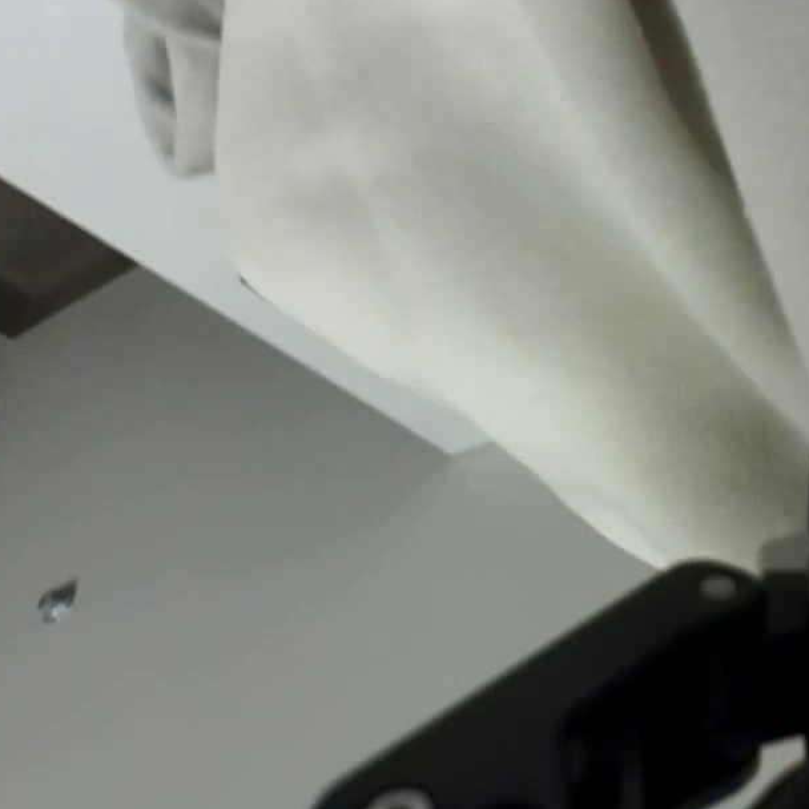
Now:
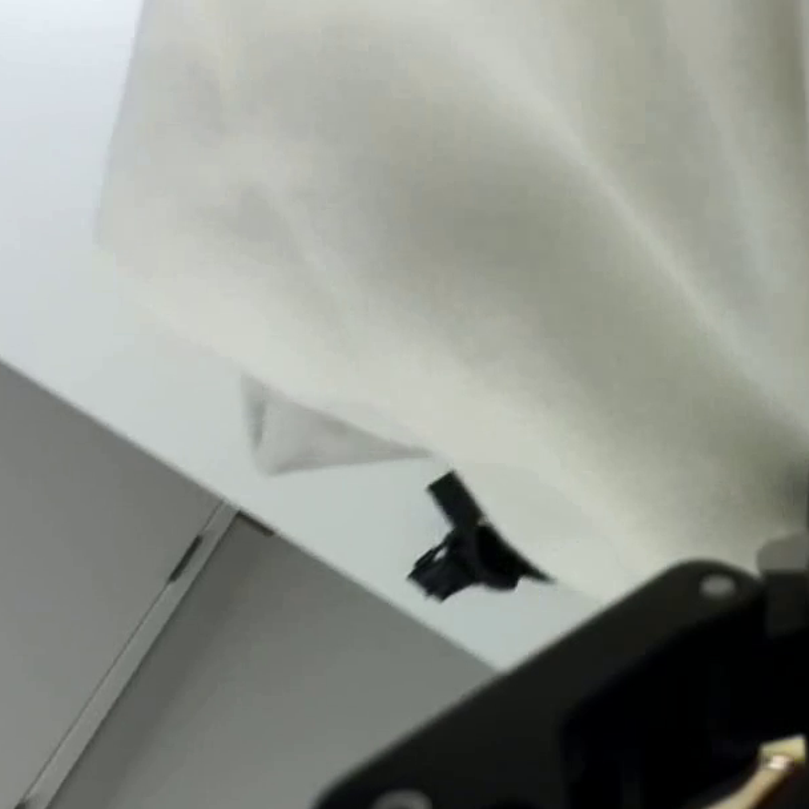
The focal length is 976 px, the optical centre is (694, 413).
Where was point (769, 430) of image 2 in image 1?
moved
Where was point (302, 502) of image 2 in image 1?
[130, 200]
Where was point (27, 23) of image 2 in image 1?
out of view
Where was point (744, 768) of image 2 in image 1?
on the gripper
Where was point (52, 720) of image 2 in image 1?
out of view
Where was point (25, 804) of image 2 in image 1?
out of view
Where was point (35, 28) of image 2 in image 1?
out of view
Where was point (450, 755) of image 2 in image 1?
on the gripper
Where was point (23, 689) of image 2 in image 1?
out of view
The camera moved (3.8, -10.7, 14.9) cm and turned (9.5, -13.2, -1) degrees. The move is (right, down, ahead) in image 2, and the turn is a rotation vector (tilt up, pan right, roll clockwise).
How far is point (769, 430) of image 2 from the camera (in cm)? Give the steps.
Match in image 1: it moved, so can't triangulate
Depth by eye ≈ 16.6 cm
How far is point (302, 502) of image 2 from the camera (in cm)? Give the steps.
Match in image 1: (130, 200)
Lens distortion: small
Without the rotation = (130, 200) rotated by (-9.5, 13.2, 1) degrees = (409, 371)
Disparity in y = 371 - 502 = -131 px
Pixels from centre = 371 - 413 = -42 px
Depth = (focal length * move down - pixels from centre * move ahead) / disparity = (976 * (-10.7) - (-42) * 14.9) / (-131) = (-10443.2 - (-625.8)) / (-131) = -9817.4 / (-131) = 74.9 cm
